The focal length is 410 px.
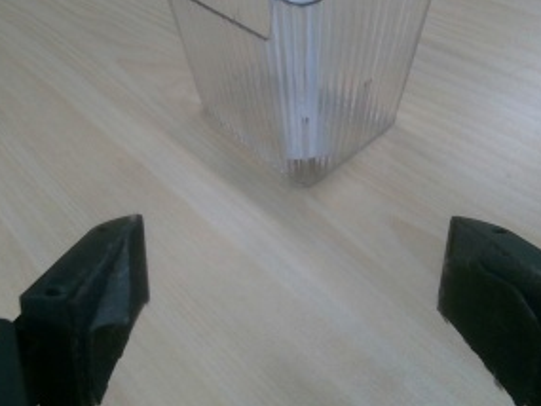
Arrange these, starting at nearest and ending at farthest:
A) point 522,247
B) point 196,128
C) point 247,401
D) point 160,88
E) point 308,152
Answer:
point 522,247
point 247,401
point 308,152
point 196,128
point 160,88

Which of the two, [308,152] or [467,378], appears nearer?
[467,378]

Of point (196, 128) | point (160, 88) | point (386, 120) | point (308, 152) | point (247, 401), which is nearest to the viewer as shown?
point (247, 401)

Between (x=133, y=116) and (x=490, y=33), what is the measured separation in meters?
0.263

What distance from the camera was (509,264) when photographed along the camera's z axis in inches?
3.06

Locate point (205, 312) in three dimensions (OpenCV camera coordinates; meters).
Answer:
(-0.030, 0.051, 0.191)

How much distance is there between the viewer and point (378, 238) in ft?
0.686

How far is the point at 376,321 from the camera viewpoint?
18.4 cm

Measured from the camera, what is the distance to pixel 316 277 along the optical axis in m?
0.198

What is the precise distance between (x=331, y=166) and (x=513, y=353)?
161mm

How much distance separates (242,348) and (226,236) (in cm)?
5.9

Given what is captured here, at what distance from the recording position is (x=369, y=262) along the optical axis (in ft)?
0.661

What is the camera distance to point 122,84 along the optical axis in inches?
11.75

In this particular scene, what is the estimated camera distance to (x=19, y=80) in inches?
12.22

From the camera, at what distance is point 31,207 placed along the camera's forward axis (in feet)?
0.769

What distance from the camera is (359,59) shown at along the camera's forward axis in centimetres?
18.1

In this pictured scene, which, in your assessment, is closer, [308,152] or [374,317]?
[374,317]

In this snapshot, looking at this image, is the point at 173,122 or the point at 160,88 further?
the point at 160,88

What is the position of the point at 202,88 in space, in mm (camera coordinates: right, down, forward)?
(-42, -69, 249)

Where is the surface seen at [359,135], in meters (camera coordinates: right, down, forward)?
(0.049, -0.037, 0.231)

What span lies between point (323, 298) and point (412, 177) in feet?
0.291

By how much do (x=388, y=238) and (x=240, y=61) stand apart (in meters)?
0.112

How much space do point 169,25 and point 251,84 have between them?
0.186 metres
